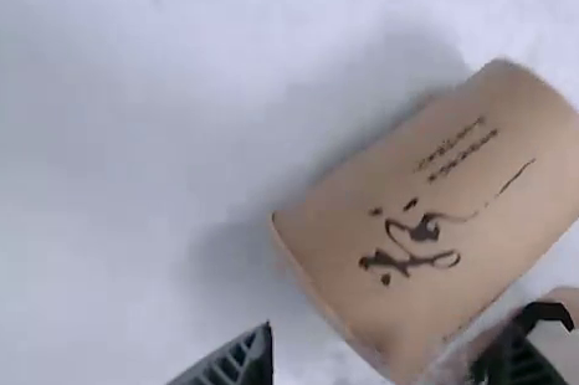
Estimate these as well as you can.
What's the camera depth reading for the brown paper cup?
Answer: 5.9 in
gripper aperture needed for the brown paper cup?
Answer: 2.2 in
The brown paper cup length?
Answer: 3.4 in
